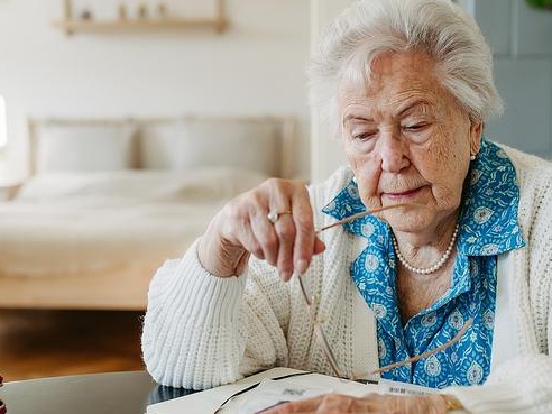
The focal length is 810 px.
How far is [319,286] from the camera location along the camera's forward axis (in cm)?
134

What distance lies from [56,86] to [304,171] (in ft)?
6.05

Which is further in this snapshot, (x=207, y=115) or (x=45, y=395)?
(x=207, y=115)

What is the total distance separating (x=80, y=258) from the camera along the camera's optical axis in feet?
11.0

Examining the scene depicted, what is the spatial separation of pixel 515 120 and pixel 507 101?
0.05 m

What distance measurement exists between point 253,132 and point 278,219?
14.3 ft

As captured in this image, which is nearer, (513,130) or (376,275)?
(376,275)

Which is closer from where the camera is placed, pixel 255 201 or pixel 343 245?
pixel 255 201

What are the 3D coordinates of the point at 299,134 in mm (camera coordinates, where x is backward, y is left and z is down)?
(-5552, -156, -495)

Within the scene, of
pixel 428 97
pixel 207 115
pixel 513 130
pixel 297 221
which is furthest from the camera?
pixel 207 115

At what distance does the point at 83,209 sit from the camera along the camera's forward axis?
415 centimetres

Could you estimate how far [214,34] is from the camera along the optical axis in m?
5.64

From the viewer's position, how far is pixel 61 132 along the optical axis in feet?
18.0

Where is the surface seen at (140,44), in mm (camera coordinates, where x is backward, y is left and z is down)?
(-5678, 937, -1126)

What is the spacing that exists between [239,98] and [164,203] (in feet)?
4.61

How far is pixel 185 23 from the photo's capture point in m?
5.52

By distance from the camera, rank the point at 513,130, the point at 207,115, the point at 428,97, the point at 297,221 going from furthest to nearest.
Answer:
the point at 207,115 > the point at 513,130 > the point at 428,97 > the point at 297,221

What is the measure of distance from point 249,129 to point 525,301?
4254 millimetres

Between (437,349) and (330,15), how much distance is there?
1159mm

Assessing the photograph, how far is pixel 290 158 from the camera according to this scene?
5.50 metres

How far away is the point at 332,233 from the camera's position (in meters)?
1.37

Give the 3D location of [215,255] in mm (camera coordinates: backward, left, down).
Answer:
(-1146, 85, 68)

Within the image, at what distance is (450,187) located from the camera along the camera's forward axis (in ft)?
4.04
